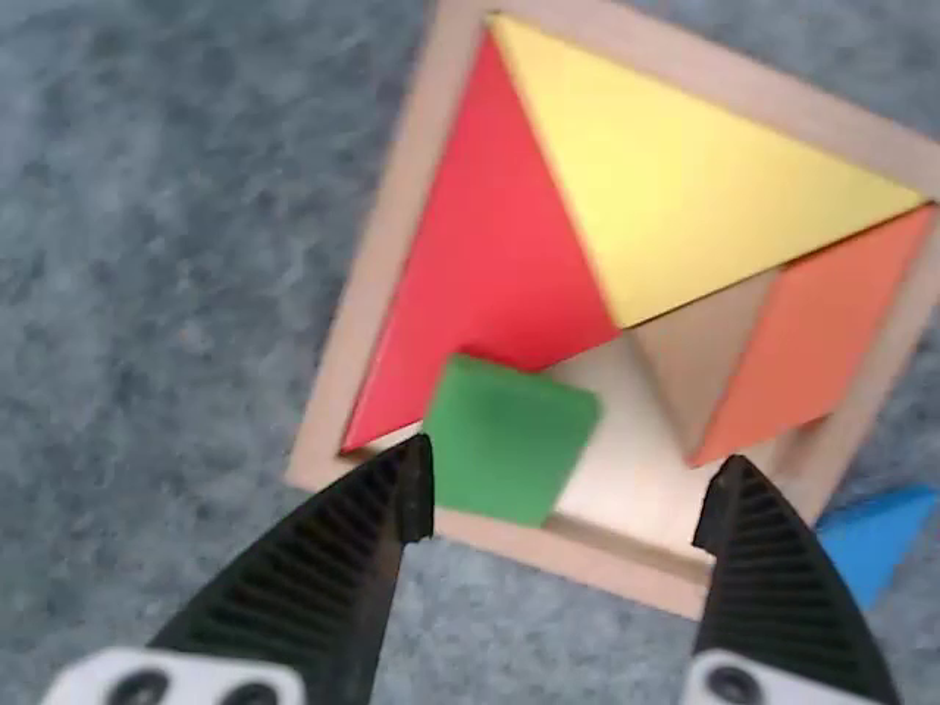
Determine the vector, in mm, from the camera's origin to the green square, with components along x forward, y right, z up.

(154, 10, -19)

